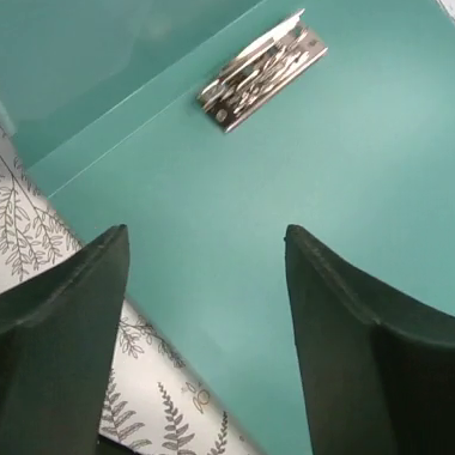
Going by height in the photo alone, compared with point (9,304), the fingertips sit higher.
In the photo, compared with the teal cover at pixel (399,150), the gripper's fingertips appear lower.
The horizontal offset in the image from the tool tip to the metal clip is 3.9 cm to the right.
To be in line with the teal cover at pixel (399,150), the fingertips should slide 12.8 cm to the right.
